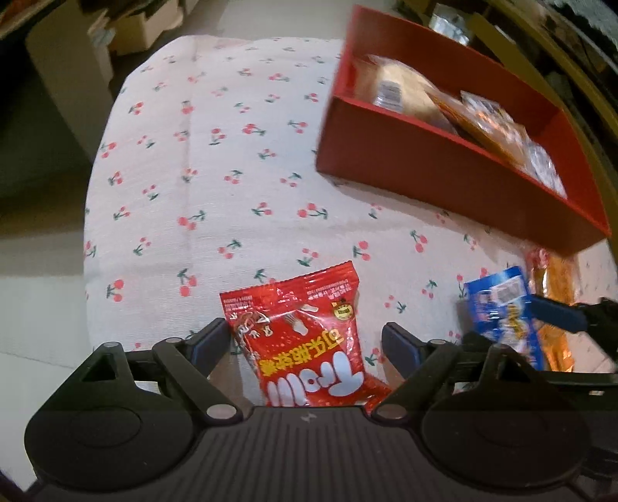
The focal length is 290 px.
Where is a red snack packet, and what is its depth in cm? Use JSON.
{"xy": [305, 340], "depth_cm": 13.8}
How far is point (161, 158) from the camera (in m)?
0.181
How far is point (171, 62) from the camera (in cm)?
20.5
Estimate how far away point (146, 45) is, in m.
0.441
